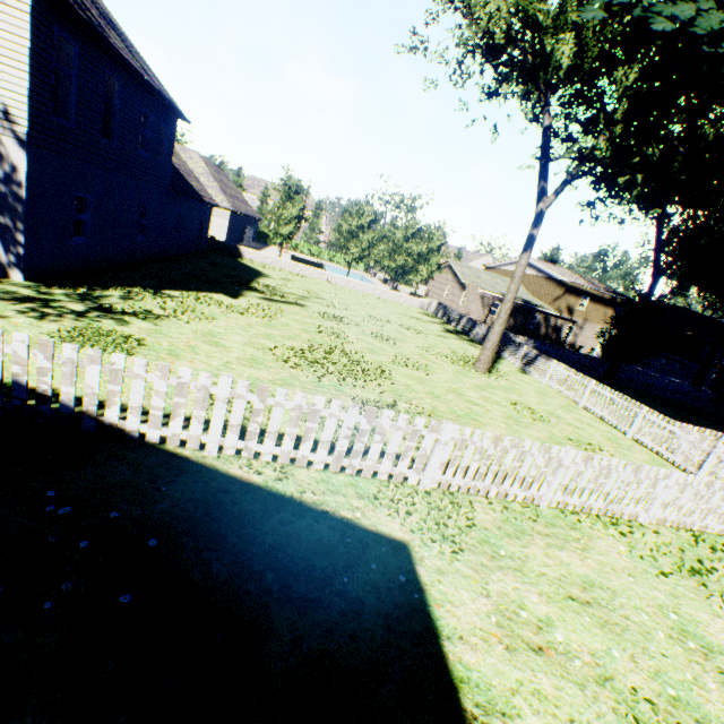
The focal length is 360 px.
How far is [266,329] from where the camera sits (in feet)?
41.2

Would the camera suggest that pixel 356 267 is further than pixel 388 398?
Yes

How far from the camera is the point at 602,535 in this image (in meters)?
6.54

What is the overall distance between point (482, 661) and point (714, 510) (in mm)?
7314

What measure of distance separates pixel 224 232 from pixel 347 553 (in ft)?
118

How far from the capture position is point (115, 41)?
12.0 metres

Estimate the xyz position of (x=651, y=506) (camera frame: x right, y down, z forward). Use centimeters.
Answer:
(584, 292, 732)

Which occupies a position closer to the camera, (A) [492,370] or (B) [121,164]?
(B) [121,164]

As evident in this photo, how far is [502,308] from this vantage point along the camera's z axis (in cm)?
1552

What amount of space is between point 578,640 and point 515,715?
4.95ft

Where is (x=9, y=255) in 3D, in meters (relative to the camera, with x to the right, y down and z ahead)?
(-9.43, -2.86, 9.69)

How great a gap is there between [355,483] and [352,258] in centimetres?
2992

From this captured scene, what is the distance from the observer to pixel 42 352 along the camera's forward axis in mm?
4602

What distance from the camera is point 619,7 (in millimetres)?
11797

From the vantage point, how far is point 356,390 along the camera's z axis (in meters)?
9.68

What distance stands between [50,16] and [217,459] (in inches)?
460

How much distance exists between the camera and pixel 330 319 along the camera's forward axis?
17.5 m

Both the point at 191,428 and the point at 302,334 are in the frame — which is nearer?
the point at 191,428

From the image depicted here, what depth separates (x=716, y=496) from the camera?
7457mm

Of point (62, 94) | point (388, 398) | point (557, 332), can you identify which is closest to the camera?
point (388, 398)

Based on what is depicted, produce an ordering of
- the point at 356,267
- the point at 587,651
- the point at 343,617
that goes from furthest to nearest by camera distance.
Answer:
1. the point at 356,267
2. the point at 587,651
3. the point at 343,617

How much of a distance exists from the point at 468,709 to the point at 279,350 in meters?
9.10

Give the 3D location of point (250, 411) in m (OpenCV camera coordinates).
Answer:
(-2.13, 0.94, 6.92)
